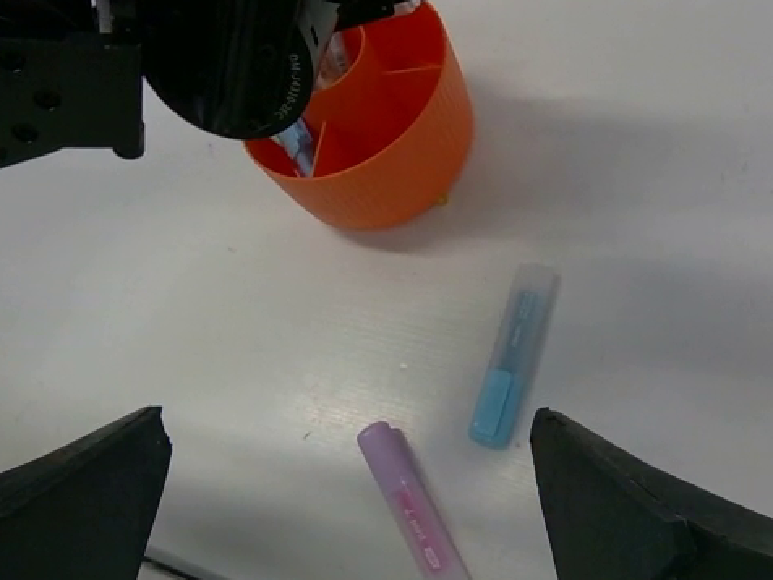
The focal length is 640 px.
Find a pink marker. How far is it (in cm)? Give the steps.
Position in the image: (384, 449)
Edges: (397, 524), (433, 506)
Size in pixels = sqrt((433 - 397)^2 + (524 - 506)^2) = 40 px
Physical size ≈ 2.5 cm
Depth = focal length * physical size / size in pixels = 640 * 2.5 / 40 = 40.0 cm
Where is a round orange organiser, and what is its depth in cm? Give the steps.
Position in the image: (375, 104)
Edges: (309, 210), (451, 52)
Size in pixels = sqrt((451 - 309)^2 + (210 - 52)^2) = 212 px
Physical size ≈ 13.3 cm
Depth = focal length * physical size / size in pixels = 640 * 13.3 / 212 = 40.2 cm
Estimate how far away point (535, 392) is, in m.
0.391
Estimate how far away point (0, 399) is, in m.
0.579
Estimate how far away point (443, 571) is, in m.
0.372
